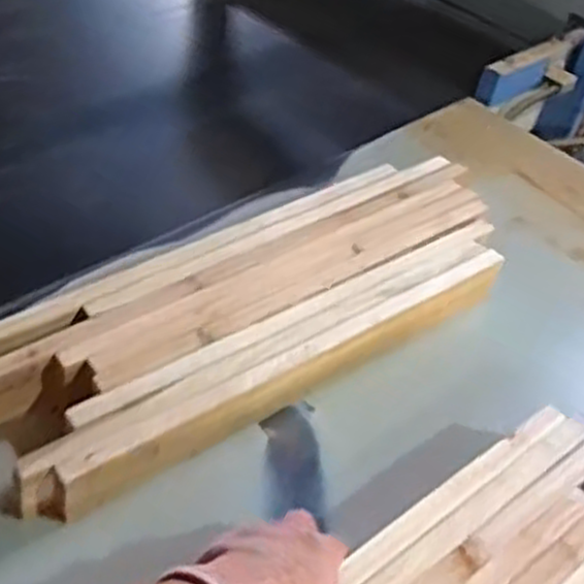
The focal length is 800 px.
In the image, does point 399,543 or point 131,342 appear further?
point 131,342

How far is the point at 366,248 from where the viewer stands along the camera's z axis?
814mm

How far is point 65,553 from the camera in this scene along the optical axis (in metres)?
0.605

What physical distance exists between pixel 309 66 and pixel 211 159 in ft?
0.868

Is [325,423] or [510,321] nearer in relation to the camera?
[325,423]

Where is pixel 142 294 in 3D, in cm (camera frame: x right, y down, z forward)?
(-13.5, 0.2, 71.8)

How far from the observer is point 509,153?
1068mm

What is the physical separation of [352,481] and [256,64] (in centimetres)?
68.7

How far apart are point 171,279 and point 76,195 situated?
30.7 centimetres

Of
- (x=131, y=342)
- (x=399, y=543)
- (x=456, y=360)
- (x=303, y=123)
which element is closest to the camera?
(x=399, y=543)

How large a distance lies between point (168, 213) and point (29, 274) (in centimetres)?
19.0

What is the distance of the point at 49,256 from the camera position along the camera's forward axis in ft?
3.172

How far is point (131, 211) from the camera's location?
0.994 metres

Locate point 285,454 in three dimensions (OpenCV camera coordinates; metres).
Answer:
(-0.008, 0.133, 0.699)

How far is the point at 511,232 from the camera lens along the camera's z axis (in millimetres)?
974

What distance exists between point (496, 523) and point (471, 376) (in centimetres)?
22.7

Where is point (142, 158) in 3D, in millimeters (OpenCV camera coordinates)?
(-194, -173, 1012)

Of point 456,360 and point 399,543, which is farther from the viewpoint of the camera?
point 456,360

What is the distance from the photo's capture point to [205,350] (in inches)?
27.14

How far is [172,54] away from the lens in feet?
4.518

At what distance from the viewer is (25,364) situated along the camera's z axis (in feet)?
2.111

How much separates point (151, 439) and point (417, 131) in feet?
1.993

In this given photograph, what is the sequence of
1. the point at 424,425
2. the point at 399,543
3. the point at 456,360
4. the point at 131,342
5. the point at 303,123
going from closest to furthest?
the point at 399,543, the point at 131,342, the point at 424,425, the point at 456,360, the point at 303,123
